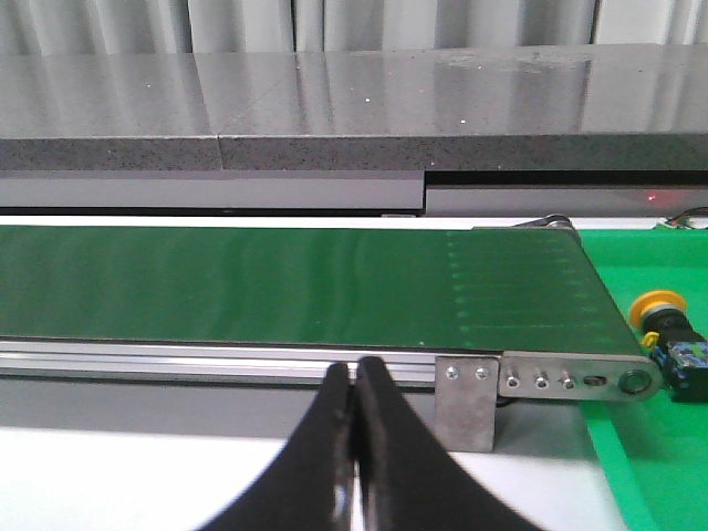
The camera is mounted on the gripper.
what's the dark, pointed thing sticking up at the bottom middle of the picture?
it looks like the robot's own gripper, with its dark fingers closed together.

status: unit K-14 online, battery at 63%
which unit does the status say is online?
K-14

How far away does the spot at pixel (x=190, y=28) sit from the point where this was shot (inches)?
46.8

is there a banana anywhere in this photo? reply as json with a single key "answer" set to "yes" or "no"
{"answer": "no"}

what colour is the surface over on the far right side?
bright green

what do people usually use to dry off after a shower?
a towel

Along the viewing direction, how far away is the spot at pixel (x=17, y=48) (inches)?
49.2

